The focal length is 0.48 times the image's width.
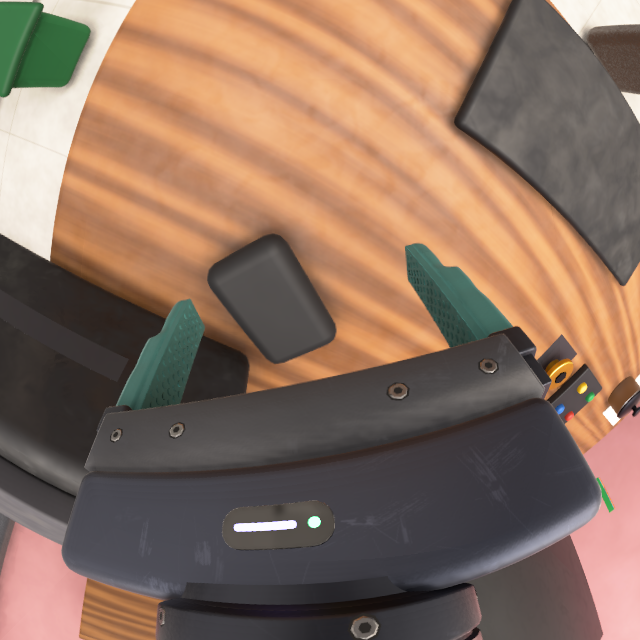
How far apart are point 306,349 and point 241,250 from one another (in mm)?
126

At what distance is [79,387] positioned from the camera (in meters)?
0.196

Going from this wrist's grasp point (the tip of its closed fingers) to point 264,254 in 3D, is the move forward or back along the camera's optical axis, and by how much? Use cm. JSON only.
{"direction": "forward", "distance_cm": 11.2}

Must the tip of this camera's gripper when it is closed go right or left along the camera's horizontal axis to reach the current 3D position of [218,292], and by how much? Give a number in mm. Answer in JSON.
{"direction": "left", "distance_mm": 86}

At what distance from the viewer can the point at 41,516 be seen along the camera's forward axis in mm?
131

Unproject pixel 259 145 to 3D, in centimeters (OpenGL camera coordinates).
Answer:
(-5.3, 15.4, -23.6)

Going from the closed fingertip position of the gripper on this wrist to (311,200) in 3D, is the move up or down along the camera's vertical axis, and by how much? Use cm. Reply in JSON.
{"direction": "up", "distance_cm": 9.5}

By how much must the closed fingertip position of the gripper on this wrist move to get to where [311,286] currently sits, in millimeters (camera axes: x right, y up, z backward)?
(3, 17, -148)

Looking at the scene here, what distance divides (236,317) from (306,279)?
0.080 metres

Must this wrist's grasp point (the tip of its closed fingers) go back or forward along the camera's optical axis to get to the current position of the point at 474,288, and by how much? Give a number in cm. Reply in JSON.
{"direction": "back", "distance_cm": 5.0}

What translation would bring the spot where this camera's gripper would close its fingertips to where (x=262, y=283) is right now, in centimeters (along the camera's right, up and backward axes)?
(-4.2, 1.8, -12.7)

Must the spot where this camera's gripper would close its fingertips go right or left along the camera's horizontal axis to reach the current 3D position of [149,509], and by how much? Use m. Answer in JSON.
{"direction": "left", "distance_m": 0.023}

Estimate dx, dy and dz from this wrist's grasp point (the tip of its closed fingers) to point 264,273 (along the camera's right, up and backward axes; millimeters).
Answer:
(-39, 26, -121)

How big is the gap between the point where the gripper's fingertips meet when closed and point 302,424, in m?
0.100

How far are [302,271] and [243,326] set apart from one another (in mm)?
83

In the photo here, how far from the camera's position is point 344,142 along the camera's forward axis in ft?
0.790

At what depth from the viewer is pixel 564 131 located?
0.210 metres

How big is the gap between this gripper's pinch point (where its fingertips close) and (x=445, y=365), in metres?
0.101

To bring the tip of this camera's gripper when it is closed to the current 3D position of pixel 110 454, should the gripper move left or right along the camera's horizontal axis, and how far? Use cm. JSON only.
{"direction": "left", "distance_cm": 4.2}

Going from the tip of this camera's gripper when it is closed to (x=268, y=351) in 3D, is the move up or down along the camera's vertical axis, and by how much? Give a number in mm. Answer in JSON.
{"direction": "down", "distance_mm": 50}
